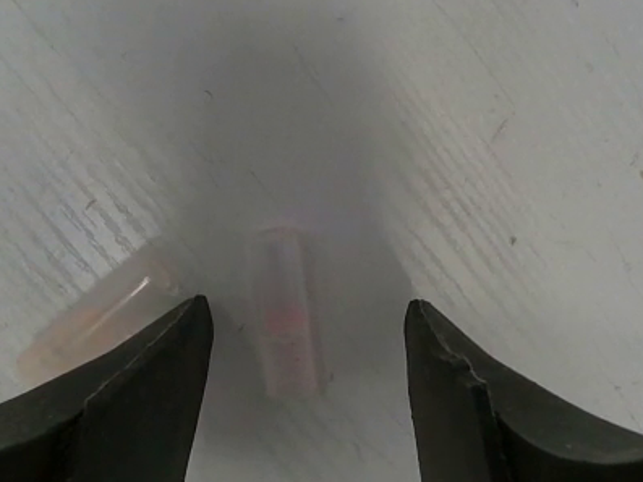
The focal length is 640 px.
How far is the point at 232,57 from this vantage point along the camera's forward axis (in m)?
0.14

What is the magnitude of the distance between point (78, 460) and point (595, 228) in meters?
0.12

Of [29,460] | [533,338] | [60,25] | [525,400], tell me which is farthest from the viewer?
[533,338]

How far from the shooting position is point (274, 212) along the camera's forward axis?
14.4cm

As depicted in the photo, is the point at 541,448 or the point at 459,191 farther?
the point at 459,191

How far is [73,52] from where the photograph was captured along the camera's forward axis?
13.4 cm

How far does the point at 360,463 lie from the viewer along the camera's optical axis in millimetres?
162

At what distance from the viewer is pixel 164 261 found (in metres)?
0.15

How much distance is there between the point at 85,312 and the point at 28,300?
0.01 meters

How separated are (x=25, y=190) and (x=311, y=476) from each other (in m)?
0.10

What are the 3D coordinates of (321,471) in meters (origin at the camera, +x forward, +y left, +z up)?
(0.162, 0.000, -0.059)

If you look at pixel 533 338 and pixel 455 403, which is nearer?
pixel 455 403

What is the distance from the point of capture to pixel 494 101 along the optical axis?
141 millimetres

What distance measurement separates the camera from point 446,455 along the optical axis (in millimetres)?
98

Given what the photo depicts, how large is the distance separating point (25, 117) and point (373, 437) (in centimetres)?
11.1

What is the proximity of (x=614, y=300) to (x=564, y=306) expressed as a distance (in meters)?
0.01

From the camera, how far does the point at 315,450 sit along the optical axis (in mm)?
160

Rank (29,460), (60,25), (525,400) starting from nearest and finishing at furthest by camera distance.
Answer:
(29,460) < (525,400) < (60,25)

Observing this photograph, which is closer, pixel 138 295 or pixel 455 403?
pixel 455 403

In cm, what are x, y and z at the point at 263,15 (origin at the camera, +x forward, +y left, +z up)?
(13.4, 1.2, 4.8)

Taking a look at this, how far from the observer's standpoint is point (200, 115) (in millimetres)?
138

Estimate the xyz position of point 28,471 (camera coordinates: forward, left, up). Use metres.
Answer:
(0.061, 0.028, -0.022)
